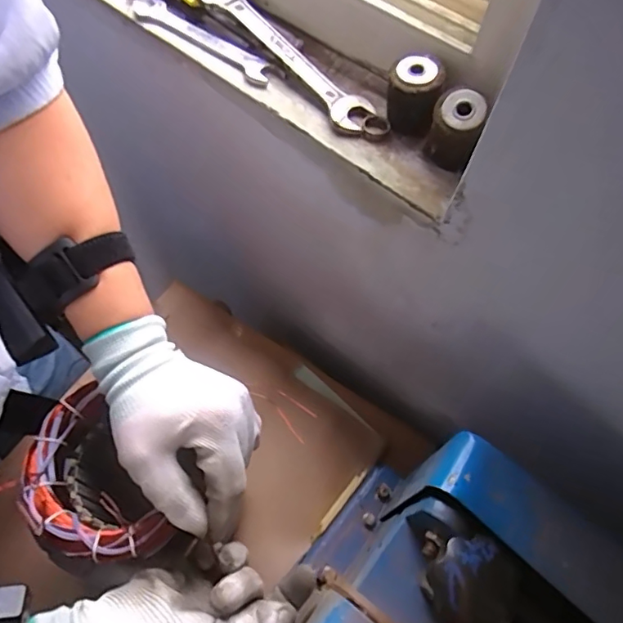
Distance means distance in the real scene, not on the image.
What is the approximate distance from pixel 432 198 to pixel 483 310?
3.67 inches

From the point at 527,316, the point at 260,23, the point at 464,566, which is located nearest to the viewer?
the point at 464,566

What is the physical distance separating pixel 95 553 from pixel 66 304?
162 millimetres

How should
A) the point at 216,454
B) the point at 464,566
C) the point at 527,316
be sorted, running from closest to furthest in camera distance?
the point at 464,566 < the point at 216,454 < the point at 527,316

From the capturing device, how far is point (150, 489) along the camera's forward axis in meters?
0.31

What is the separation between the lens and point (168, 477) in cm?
30.8

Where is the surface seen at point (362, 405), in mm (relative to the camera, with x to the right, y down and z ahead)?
(56, 104, 560)

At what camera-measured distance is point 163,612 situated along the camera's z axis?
29.0cm

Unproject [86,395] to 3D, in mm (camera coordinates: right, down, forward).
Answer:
(-168, 63, 378)

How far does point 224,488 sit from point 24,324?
16.8 cm

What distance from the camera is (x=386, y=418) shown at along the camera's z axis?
1.819 ft

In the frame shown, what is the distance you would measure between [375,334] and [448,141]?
0.22m

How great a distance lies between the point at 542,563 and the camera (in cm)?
29.8

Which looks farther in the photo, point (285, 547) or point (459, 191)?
point (285, 547)

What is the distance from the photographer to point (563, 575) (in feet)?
0.97

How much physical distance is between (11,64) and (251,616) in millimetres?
344

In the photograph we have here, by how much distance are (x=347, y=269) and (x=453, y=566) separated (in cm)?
27.4

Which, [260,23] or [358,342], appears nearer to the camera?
[260,23]

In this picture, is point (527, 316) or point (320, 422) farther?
point (320, 422)

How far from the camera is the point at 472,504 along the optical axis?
0.30 m

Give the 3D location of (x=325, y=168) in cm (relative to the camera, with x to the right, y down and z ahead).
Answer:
(1.1, -11.1, 39.3)

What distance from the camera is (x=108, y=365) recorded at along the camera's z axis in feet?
1.09

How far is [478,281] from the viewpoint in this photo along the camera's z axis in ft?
1.19
